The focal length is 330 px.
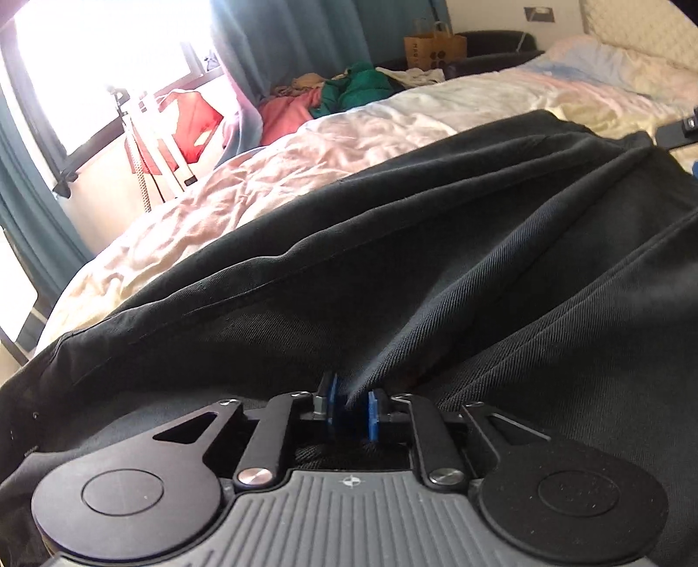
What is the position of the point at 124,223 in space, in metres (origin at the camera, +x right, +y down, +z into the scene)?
(-1.099, -0.387, 1.249)

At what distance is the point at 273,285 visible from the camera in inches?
7.34

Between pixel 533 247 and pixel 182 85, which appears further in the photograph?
pixel 182 85

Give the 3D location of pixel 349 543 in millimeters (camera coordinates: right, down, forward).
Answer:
(-1, 39, 43)

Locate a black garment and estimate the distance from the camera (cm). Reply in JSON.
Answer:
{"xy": [436, 269], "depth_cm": 19.4}

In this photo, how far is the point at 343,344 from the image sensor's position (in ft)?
0.58

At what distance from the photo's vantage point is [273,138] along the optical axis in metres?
1.07

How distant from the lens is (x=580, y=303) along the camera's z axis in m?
0.14

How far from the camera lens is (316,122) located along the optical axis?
1.584ft

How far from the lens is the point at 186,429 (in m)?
0.08

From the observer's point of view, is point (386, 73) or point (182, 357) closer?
point (182, 357)

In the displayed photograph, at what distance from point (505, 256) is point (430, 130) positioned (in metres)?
0.31

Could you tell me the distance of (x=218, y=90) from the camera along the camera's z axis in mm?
1149

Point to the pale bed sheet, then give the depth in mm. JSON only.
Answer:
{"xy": [244, 192], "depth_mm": 394}

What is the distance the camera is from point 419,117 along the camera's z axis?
1.440 ft

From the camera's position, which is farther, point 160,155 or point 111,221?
point 111,221

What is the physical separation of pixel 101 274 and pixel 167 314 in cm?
25.2

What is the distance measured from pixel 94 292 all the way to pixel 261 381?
30.0 cm

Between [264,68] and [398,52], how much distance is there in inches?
30.35
